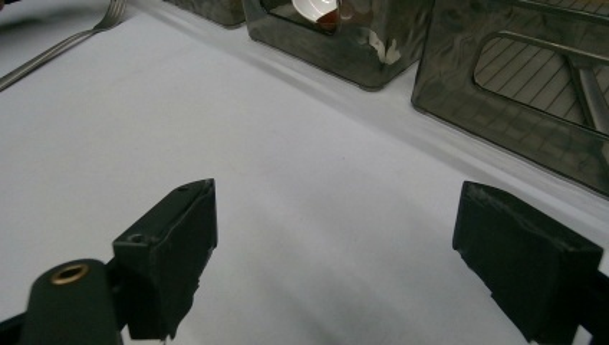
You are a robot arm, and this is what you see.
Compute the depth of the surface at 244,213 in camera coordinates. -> 164 millimeters.
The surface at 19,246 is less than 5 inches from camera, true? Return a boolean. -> false
